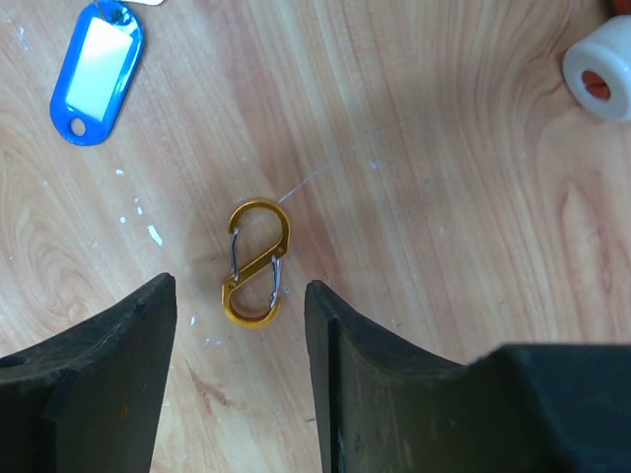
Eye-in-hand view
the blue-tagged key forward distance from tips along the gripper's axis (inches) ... 2.0
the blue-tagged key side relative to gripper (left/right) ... left
